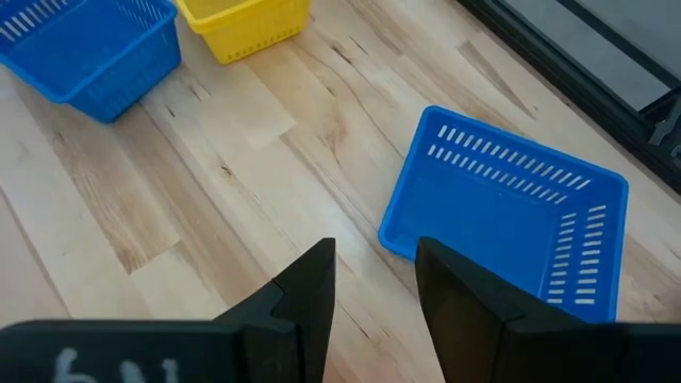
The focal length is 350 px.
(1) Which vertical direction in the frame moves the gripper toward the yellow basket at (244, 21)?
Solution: up
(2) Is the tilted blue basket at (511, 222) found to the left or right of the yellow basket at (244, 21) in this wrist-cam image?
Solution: right
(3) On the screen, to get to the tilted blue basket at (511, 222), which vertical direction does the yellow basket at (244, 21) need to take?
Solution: down
